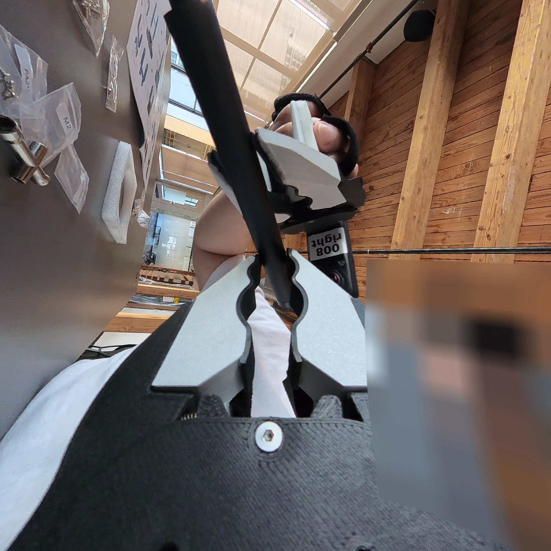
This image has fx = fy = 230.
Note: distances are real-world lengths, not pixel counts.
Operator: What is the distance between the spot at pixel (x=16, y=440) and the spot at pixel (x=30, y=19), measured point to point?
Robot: 0.256 meters.
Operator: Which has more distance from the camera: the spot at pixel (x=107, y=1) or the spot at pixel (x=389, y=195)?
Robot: The spot at pixel (x=389, y=195).
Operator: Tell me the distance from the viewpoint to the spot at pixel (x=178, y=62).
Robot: 4.366 meters.
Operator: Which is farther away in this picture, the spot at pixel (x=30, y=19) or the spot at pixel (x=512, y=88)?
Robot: The spot at pixel (x=512, y=88).
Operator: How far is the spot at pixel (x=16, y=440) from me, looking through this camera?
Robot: 0.159 meters.
